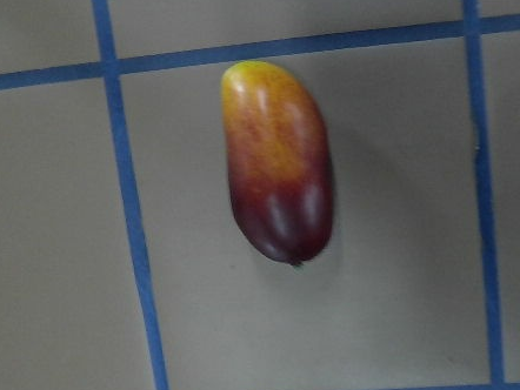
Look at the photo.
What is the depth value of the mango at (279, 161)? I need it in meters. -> Somewhere near 0.31 m.
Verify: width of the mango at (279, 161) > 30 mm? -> yes
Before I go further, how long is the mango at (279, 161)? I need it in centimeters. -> Estimated 12 cm.
